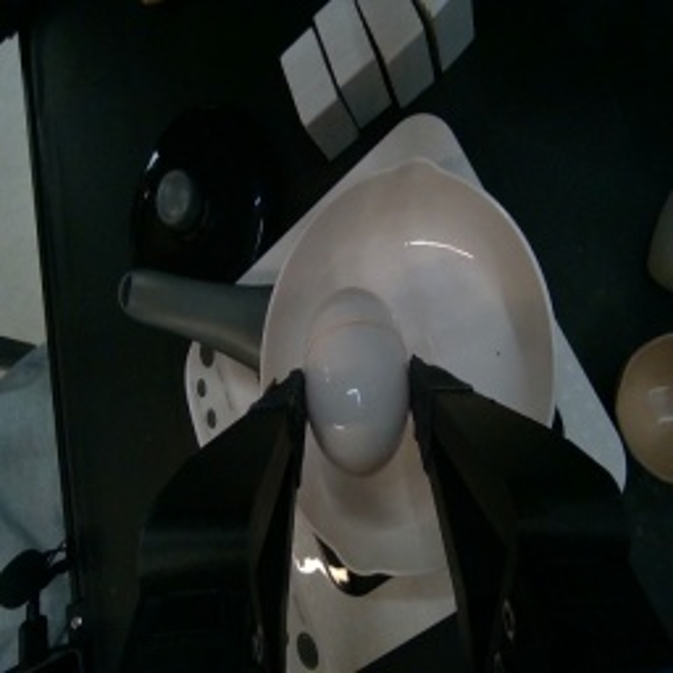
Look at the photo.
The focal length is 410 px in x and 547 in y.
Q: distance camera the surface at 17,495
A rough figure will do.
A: ~482 mm
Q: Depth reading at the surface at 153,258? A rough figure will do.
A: ~281 mm
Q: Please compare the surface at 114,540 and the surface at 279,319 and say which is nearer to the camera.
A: The surface at 279,319
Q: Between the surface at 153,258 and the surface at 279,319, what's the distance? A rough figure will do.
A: ~138 mm
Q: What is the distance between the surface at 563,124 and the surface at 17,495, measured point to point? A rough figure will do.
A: ~607 mm
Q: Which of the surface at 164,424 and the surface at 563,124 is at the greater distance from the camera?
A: The surface at 164,424
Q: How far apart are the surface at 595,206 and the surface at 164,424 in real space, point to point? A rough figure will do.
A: ~264 mm
